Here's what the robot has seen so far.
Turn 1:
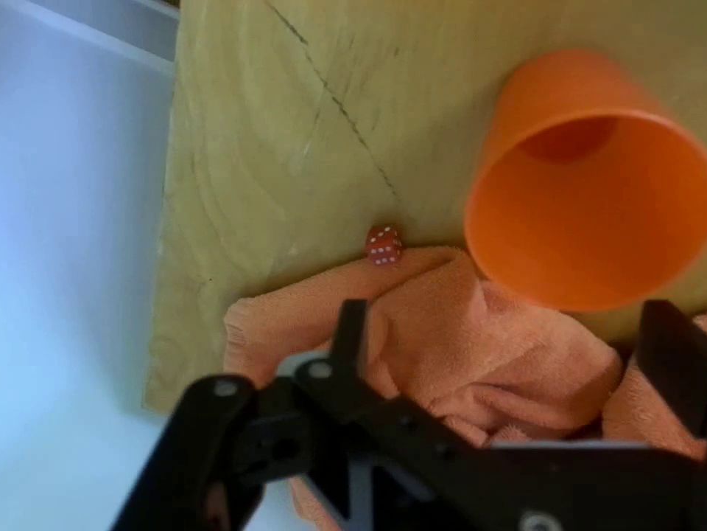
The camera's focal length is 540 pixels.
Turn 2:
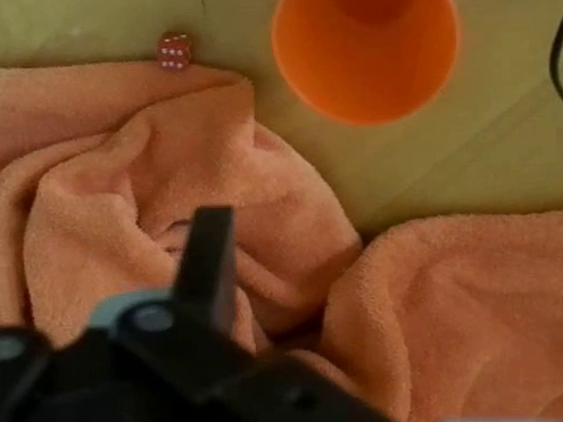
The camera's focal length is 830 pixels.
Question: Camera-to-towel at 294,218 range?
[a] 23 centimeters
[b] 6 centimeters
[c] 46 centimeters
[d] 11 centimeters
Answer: [c]

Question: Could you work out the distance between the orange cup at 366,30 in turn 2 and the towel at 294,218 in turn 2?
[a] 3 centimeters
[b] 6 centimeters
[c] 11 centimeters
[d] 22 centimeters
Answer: [c]

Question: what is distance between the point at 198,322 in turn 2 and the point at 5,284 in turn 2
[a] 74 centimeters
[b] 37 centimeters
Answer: [b]

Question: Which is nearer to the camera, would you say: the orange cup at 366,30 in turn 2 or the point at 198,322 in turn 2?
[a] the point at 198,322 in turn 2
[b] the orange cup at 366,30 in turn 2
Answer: [a]

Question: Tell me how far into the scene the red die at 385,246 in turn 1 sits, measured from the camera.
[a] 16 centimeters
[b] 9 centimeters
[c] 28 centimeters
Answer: [c]

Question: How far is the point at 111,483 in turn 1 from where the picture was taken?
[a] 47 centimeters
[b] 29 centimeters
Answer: [a]

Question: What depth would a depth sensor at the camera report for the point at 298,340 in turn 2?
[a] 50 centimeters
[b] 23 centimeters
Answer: [a]

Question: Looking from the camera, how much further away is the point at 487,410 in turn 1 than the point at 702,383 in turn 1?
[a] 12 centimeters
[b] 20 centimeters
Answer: [b]

